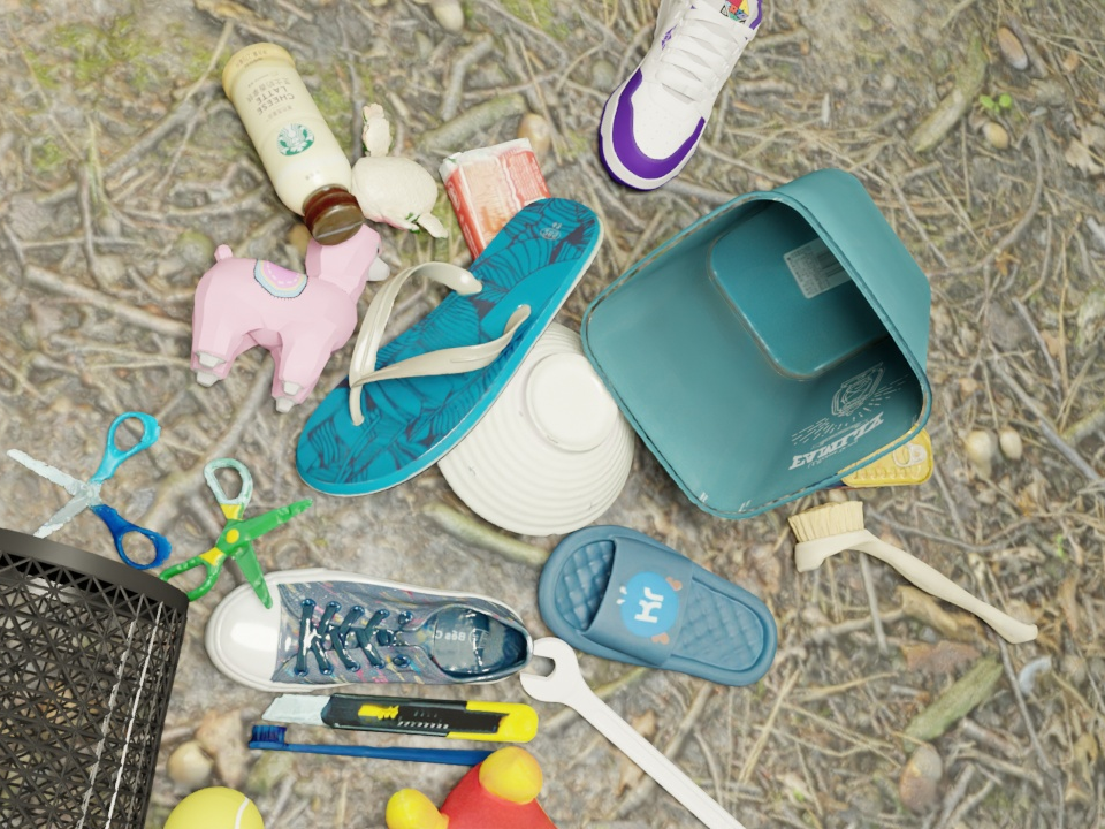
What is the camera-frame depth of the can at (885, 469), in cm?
90.7
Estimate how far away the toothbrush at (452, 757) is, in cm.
75.8
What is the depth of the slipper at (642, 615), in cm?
82.6
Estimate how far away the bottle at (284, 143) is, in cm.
76.6
